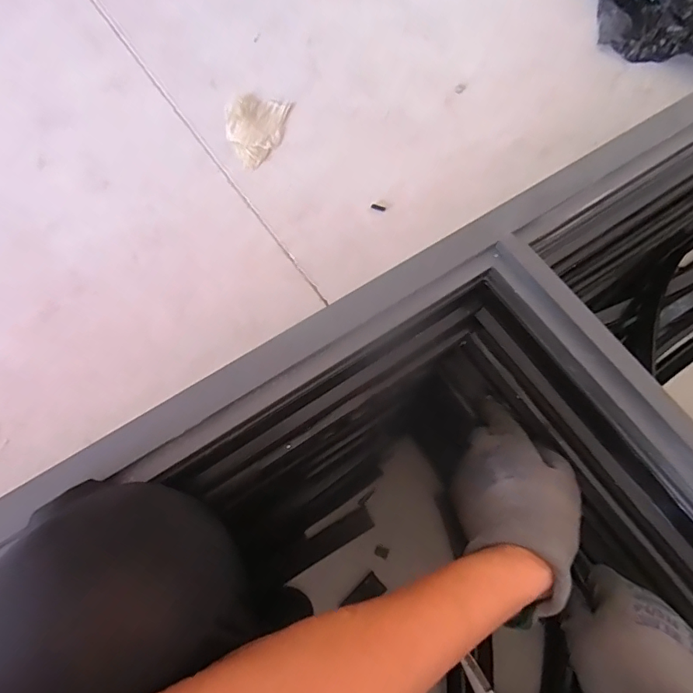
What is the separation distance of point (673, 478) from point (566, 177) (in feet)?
0.773

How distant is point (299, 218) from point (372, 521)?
1.661 ft

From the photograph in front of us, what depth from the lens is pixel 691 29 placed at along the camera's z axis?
971 mm

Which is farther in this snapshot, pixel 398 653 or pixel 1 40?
pixel 1 40

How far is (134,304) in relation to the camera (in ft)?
2.379

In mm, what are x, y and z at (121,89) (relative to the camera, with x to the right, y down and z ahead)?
(-423, -482, 896)

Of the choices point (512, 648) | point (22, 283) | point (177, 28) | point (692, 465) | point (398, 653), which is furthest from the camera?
point (177, 28)

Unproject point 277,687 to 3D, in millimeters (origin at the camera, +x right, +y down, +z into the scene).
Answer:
(-31, 152, 213)

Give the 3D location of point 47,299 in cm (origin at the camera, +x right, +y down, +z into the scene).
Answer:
(-46.4, -7.3, 74.0)

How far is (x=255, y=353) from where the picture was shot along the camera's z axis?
12.47 inches

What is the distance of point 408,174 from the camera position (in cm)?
88.6

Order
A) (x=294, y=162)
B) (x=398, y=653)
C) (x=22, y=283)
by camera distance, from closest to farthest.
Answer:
(x=398, y=653), (x=22, y=283), (x=294, y=162)

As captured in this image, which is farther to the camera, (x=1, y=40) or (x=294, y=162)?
(x=1, y=40)

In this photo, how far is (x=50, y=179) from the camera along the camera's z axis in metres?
0.818

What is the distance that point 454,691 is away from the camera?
0.575 meters

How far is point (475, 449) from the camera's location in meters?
0.394

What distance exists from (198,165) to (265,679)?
812 mm

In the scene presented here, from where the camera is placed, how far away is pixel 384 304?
33.6cm

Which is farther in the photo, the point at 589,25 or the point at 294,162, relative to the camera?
the point at 589,25

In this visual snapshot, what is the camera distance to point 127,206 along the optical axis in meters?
0.798

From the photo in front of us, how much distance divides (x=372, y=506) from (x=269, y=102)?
0.762 meters

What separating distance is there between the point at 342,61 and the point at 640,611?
1.040m

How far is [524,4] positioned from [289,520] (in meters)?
1.229
